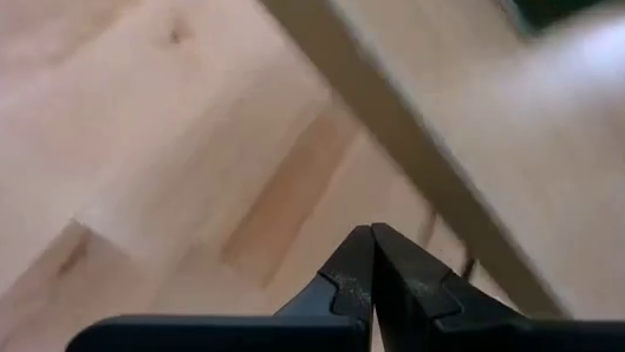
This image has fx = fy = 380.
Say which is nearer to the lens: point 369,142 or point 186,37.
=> Point 186,37 is nearer the lens.
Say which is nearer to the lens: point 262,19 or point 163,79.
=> Point 163,79 is nearer the lens.
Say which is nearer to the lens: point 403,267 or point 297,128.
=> Point 403,267 is nearer the lens.
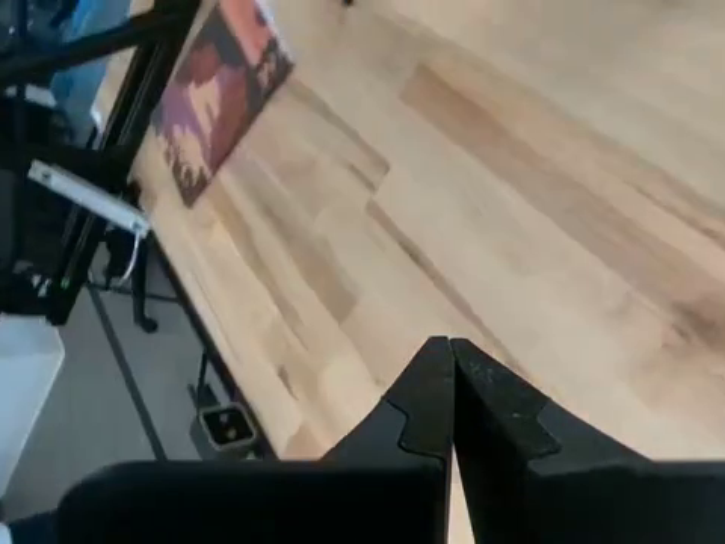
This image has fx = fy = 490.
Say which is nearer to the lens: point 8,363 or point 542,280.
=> Point 542,280 is nearer the lens.
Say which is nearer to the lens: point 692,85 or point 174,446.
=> Point 692,85 is nearer the lens.
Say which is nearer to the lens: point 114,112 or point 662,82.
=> Point 662,82 is nearer the lens.
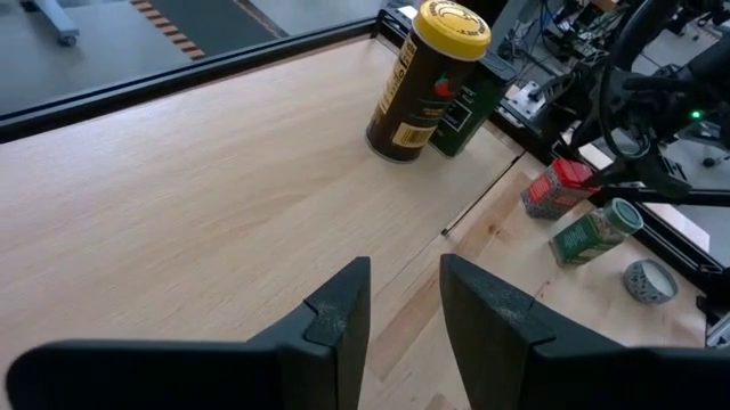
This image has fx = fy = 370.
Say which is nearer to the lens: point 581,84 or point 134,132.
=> Point 134,132 is nearer the lens.
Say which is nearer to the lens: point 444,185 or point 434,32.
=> Point 434,32 is nearer the lens.
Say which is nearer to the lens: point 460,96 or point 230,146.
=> Point 230,146 is nearer the lens.
